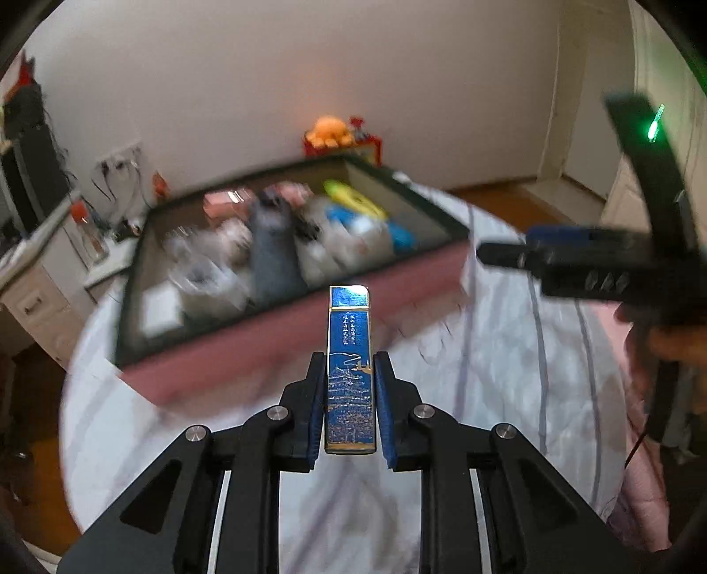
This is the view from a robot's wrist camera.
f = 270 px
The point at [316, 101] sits 1066 mm from the camera.
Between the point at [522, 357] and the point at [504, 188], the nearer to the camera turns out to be the point at [522, 357].
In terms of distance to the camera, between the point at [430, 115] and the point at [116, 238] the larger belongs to the point at [430, 115].
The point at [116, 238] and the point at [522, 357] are 1281 mm apart.
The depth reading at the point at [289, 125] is 1095 mm.
